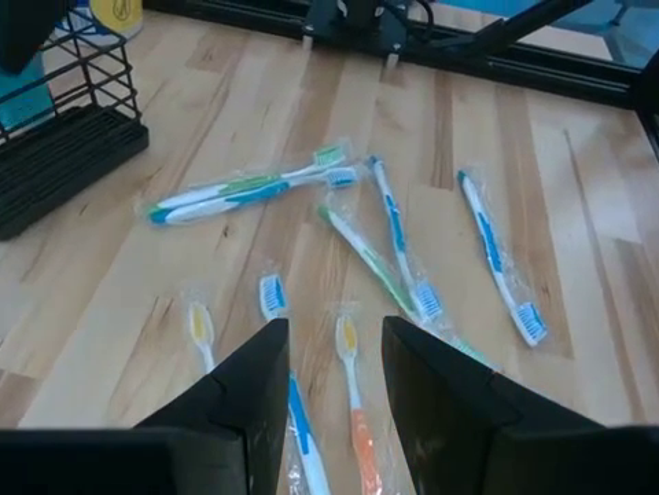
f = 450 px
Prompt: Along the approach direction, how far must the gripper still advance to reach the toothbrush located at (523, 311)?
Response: 201mm from the fingertips.

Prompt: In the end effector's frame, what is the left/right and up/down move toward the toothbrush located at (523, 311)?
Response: You'd move 157mm right and 100mm down.

